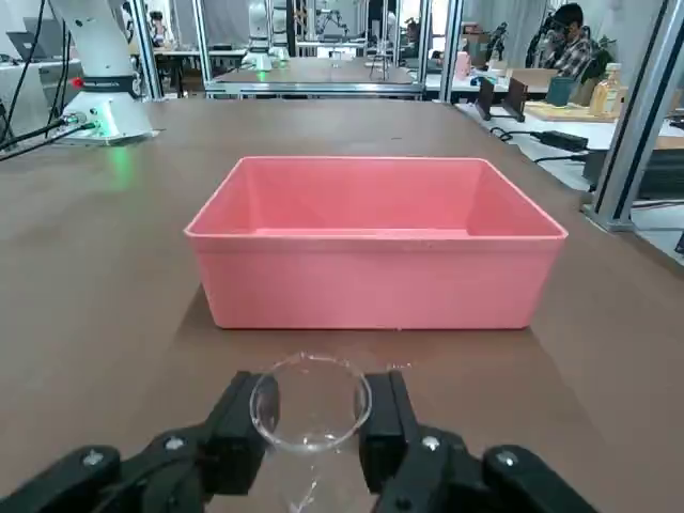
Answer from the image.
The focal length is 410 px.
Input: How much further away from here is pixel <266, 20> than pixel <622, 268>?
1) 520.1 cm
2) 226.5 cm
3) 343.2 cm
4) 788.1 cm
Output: 2)
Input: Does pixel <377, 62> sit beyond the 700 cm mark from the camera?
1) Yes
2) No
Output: 2)
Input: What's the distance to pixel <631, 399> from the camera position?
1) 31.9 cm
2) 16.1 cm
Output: 1)
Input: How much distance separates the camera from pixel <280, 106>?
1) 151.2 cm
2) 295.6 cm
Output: 1)
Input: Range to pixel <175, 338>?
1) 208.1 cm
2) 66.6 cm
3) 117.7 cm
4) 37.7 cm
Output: 4)
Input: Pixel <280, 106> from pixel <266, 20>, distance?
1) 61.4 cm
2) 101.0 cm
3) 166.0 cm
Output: 3)
